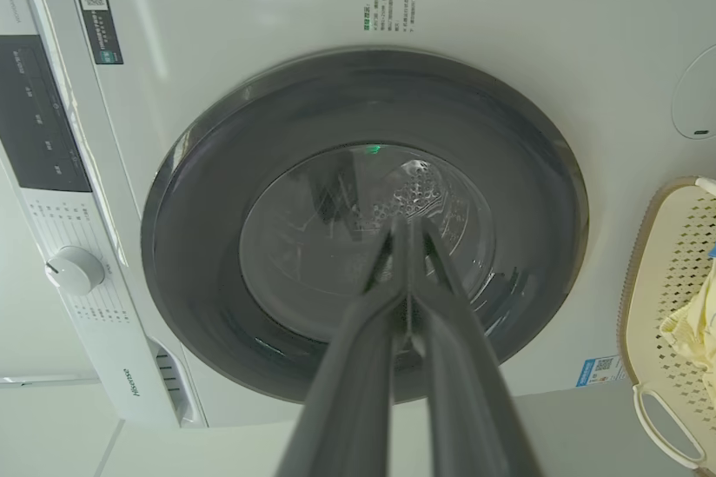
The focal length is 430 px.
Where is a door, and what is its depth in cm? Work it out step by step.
Pixel: (202, 208)
Edges: (143, 260), (580, 173)
Size in the image = √((580 - 143)² + (260 - 173)²) = 446 px
Real size ≈ 42.6 cm
Distance from the camera = focal length × real size / size in the image = 430 × 42.6 / 446 = 41.1 cm
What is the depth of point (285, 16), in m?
0.35
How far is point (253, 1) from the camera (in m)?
0.34
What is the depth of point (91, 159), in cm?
38.7
